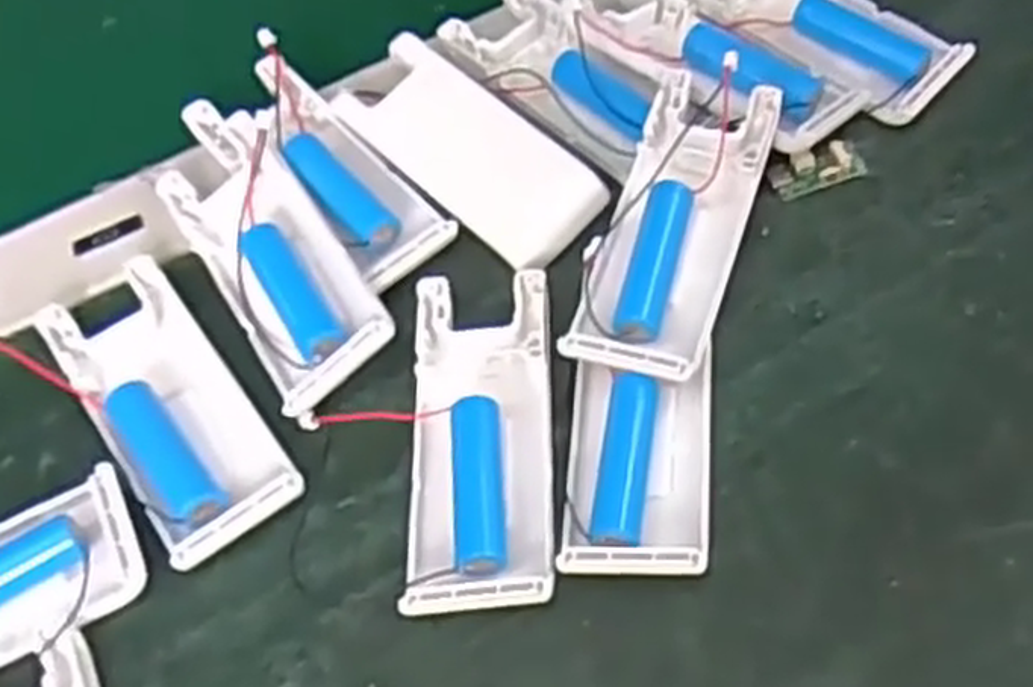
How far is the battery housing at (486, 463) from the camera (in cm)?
33.1
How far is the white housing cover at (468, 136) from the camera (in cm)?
38.1
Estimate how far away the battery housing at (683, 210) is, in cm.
35.2
